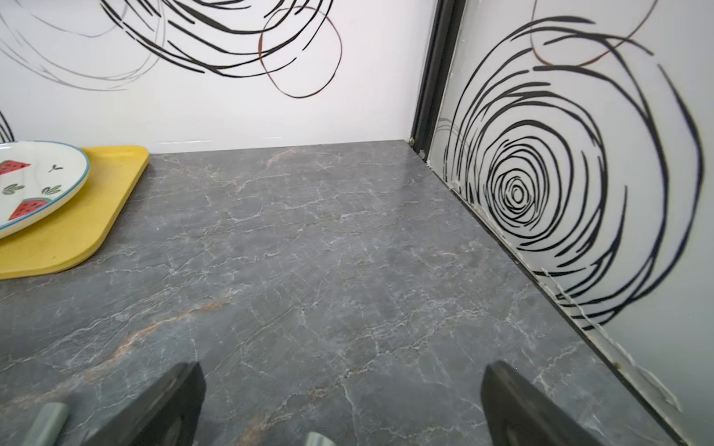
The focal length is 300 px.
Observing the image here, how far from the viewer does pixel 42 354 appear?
19.6 centimetres

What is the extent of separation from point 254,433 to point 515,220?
13.69 inches

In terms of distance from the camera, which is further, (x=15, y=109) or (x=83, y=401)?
(x=15, y=109)

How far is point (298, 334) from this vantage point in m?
0.226

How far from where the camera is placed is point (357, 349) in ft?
0.731

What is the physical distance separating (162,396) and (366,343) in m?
0.167

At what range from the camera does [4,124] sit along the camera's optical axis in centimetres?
36.5

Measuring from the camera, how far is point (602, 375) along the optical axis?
0.740 ft

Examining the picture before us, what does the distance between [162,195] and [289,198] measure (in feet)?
0.490

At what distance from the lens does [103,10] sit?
1.108ft

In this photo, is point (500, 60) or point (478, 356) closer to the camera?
point (478, 356)

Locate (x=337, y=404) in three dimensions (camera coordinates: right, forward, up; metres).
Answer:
(-0.014, 0.194, -0.108)

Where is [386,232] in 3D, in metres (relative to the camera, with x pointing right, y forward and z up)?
(0.031, 0.324, -0.009)

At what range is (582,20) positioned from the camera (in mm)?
279

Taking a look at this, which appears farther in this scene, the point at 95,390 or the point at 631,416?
the point at 631,416

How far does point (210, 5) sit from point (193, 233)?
0.286 m

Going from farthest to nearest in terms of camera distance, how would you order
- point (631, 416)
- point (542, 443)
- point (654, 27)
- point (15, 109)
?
point (15, 109)
point (654, 27)
point (631, 416)
point (542, 443)

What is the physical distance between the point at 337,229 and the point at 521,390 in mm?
251

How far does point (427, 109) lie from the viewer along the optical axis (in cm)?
50.2

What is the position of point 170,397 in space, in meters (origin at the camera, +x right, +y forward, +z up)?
(-0.050, 0.078, -0.043)

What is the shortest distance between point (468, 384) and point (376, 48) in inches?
17.00

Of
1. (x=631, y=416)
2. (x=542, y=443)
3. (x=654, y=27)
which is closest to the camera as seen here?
(x=542, y=443)

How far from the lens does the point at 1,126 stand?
0.365 meters
